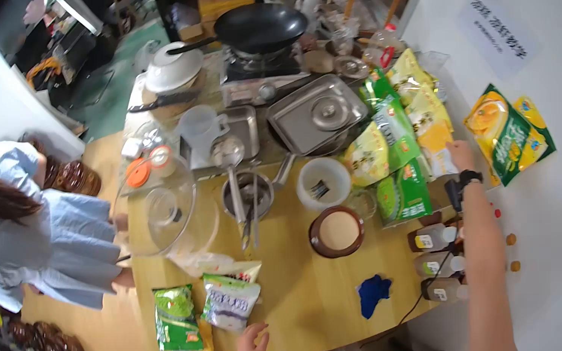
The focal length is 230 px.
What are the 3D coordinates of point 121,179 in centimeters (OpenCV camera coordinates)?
(-56.2, 0.6, 67.2)

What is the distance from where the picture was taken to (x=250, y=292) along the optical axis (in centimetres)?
52.1

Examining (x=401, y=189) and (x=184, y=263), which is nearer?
(x=184, y=263)

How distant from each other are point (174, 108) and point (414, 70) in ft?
2.674

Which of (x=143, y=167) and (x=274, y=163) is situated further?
(x=143, y=167)

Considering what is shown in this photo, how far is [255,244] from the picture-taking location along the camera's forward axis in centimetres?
55.9

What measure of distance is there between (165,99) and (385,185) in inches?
30.86

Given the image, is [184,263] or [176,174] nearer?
[184,263]

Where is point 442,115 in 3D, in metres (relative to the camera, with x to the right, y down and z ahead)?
(0.429, -0.171, 0.503)

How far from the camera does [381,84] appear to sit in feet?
2.123

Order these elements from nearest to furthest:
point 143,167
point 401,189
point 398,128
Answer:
1. point 401,189
2. point 398,128
3. point 143,167

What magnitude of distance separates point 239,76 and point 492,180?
911 mm

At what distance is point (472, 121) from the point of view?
51.3 cm

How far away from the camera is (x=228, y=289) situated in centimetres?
52.5

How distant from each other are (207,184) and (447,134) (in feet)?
2.284

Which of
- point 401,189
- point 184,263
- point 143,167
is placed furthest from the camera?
point 143,167

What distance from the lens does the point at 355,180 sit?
66.1 cm

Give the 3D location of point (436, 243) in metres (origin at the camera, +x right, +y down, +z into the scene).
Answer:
(0.424, 0.185, 0.515)

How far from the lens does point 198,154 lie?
67.0cm

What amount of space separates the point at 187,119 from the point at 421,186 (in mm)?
675

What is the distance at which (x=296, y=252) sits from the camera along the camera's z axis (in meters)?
0.646

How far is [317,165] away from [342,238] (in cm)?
20.6

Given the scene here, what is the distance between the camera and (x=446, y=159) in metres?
0.480
